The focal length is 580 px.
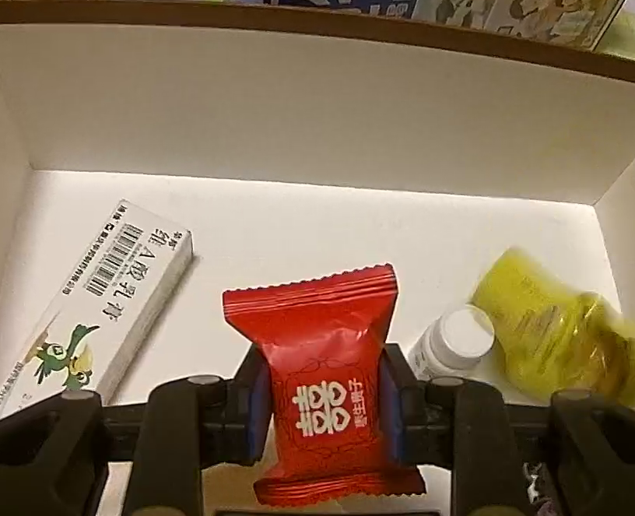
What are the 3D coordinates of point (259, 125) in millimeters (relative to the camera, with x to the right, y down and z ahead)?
(-27, -62, 266)

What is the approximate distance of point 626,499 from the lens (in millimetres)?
61

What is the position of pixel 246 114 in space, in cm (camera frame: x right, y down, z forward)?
(-3.3, -6.5, 25.9)

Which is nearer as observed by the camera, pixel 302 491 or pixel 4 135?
pixel 302 491

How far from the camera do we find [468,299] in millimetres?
291

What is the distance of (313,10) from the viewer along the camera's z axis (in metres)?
0.210

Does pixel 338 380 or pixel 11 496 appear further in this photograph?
pixel 338 380

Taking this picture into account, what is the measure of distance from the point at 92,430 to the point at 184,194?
21.9cm

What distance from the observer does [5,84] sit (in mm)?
231

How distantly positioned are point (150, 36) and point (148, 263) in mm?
97

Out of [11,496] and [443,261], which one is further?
[443,261]

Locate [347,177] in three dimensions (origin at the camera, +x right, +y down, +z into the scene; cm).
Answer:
(1.6, -4.3, 30.3)

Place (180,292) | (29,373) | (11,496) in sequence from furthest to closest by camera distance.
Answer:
1. (180,292)
2. (29,373)
3. (11,496)

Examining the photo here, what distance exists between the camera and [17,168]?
267 millimetres

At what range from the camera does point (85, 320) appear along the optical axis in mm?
230

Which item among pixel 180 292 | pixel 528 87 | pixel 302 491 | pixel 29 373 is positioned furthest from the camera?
pixel 180 292

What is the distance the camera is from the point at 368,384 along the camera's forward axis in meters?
0.136

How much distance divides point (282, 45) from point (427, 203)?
0.132 metres

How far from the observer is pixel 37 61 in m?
0.221

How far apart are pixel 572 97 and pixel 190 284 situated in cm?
20.3

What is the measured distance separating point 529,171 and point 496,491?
261 mm

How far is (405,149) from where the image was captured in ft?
0.925
